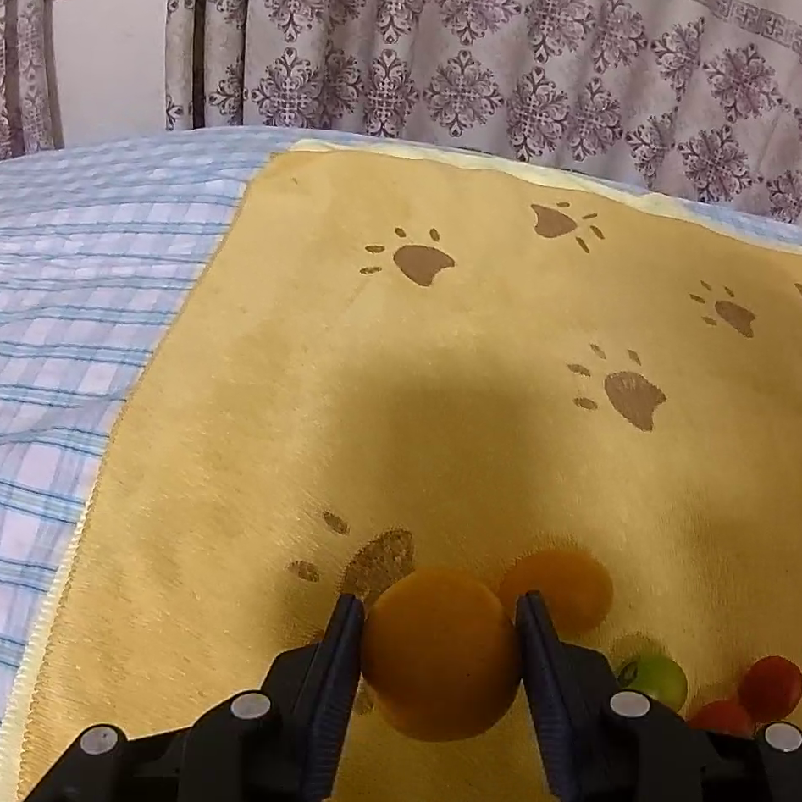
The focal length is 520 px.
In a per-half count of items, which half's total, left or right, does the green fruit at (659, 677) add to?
Right

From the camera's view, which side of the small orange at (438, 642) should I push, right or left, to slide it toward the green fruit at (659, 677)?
Left

